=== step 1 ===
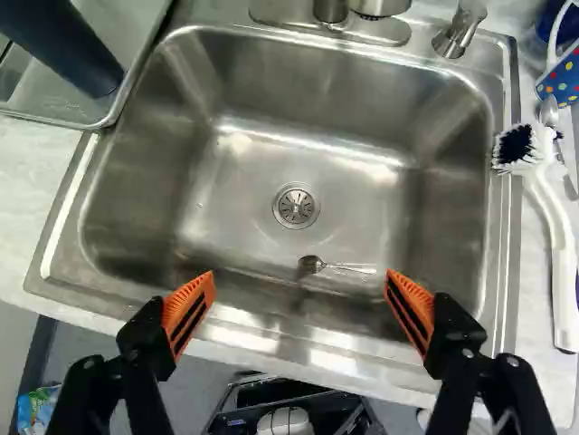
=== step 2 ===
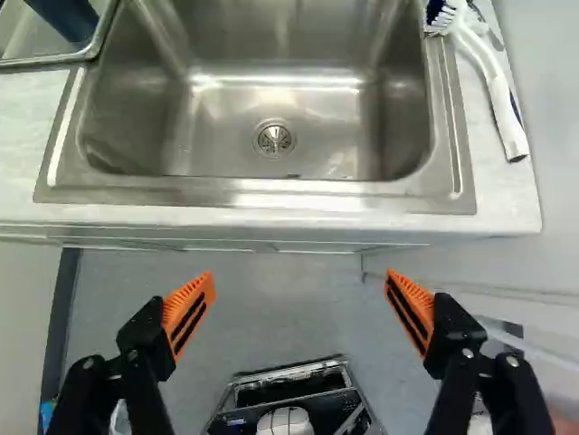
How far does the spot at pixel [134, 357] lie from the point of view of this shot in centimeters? 10.1
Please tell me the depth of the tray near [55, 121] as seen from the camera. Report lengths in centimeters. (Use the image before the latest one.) 30.9
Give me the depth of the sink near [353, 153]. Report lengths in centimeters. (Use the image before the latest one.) 51.0
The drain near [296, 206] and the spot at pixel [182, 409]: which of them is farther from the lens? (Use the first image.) spot at pixel [182, 409]
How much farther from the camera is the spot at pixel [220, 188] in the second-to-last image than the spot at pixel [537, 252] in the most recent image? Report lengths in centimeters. 22.3
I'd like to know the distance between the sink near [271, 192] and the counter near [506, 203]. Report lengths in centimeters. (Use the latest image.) 32.5
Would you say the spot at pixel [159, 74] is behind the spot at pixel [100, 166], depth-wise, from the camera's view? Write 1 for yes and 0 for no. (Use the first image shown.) 1
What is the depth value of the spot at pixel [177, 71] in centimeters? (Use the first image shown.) 38.4
